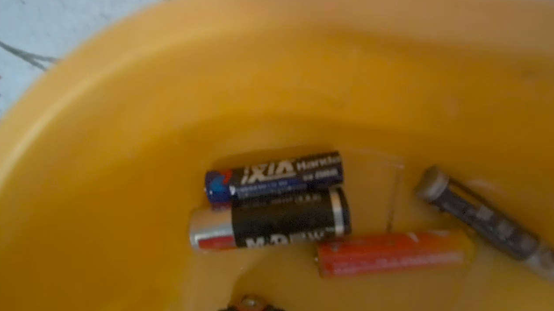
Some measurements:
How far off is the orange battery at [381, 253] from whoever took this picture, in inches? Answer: I'd estimate 3.4 inches.
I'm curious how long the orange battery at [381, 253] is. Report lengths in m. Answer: Estimated 0.049 meters.
